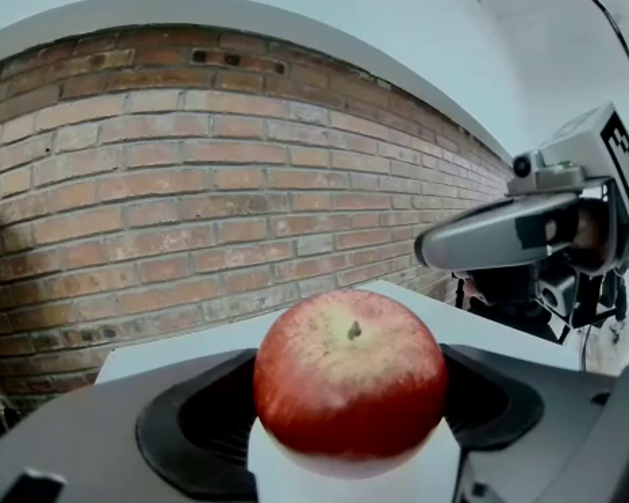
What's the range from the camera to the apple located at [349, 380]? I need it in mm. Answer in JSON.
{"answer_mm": 62}
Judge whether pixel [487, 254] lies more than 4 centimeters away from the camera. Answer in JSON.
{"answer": true}
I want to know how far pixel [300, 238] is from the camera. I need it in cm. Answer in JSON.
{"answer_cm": 52.3}
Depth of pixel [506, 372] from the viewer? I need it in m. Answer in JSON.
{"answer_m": 0.047}
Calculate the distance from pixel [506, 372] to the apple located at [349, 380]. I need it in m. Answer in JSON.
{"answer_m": 0.059}
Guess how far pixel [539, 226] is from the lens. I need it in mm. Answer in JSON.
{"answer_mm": 70}
